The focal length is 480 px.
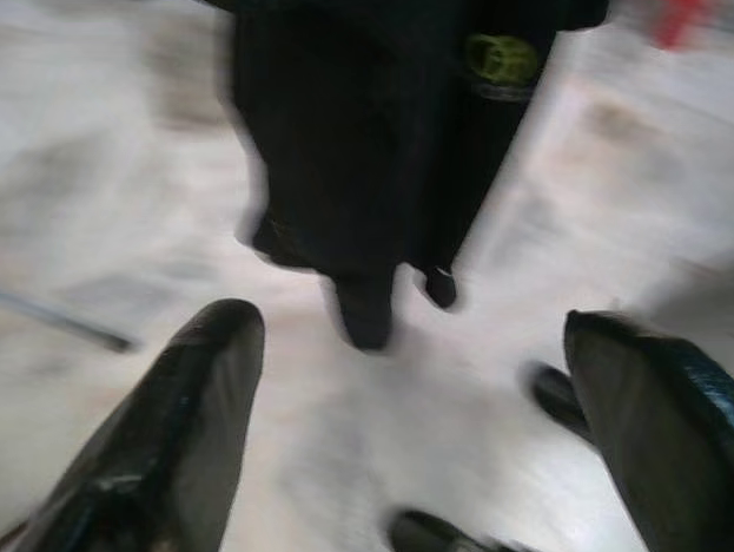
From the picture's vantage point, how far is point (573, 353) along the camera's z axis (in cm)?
9.7

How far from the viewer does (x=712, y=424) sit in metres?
0.060

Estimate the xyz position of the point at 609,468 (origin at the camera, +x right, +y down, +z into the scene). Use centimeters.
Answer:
(4.3, 3.4, 8.4)

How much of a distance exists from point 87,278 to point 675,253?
1011 mm

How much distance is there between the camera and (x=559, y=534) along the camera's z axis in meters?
0.643

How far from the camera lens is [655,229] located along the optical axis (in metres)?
0.835

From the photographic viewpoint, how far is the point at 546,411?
0.704 meters

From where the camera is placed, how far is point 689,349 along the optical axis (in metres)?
0.071

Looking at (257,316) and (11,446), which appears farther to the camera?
(11,446)

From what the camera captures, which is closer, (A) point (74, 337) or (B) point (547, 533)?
(B) point (547, 533)

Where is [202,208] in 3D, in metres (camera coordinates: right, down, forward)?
(-0.290, -0.119, 0.844)

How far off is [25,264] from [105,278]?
14.4 centimetres

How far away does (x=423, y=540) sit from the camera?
0.623m

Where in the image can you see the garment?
(368,146)

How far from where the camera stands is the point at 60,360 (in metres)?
0.782

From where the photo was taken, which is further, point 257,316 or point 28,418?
point 28,418

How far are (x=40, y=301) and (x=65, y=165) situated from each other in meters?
0.253

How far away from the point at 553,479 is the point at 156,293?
0.682 metres
